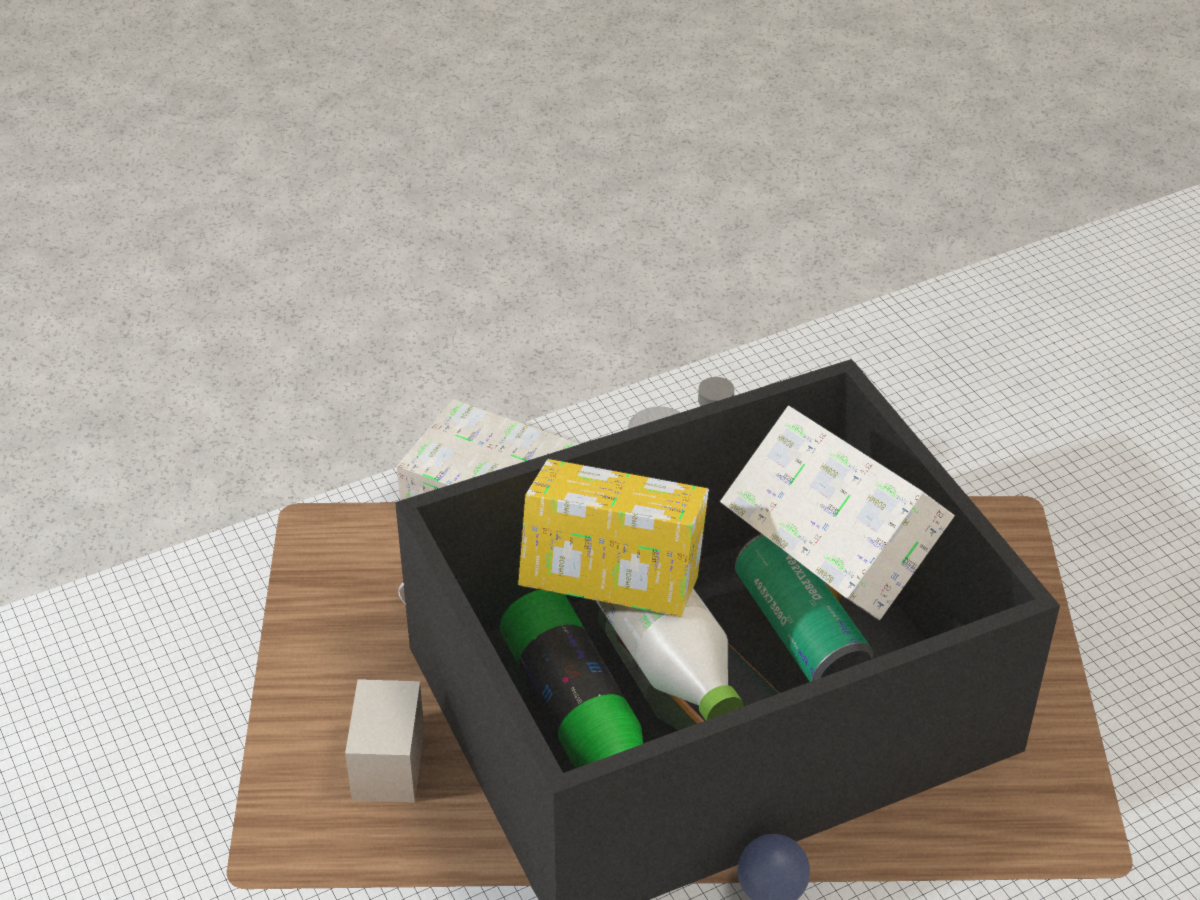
Not the pixel distance, the real one: how far is the block near (385, 741) from the box near (837, 511)? Report lengths in m. Reply in plain English. Answer: The vector from the block near (385, 741) to the box near (837, 511) has a length of 0.38 metres.
Calculate the distance from the ball near (773, 869) to the spot at pixel (985, 748). Report lengths in m. Reply in plain English. Answer: Straight-line distance, the ball near (773, 869) to the spot at pixel (985, 748): 0.21 metres.
distance from camera to the ball near (773, 869)? Report lengths in m. Reply in plain English. Answer: The z-distance from the camera to the ball near (773, 869) is 1.40 metres.
What's the camera depth reading for the block near (385, 741)? Report lengths in m. Reply in plain English. Answer: The distance between the lens and the block near (385, 741) is 1.47 metres.
is the camera less than 0.7 metres away from the box near (837, 511)
(yes/no) Answer: no
how far away is the spot at pixel (712, 525) from the camera in this shot
Report lengths in m. Reply in plain English. Answer: The spot at pixel (712, 525) is at a depth of 1.66 metres.
